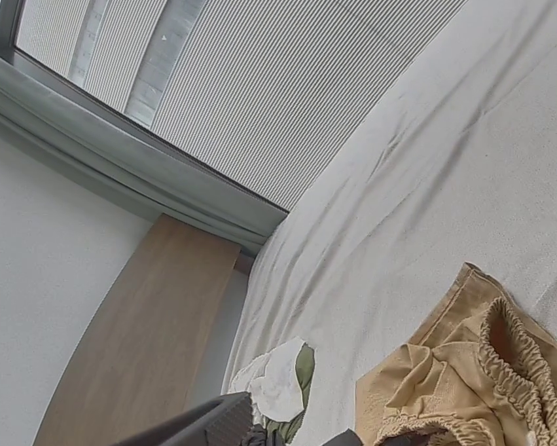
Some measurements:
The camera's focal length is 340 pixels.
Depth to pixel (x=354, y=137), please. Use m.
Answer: Estimated at 1.090 metres.
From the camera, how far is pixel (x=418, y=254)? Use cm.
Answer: It's about 41.6 centimetres away.
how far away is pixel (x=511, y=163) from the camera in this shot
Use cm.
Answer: About 31.8 centimetres from the camera.
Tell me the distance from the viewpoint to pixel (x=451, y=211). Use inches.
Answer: 15.3 inches.
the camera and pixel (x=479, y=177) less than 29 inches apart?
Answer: yep
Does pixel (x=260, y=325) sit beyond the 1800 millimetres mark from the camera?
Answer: nope
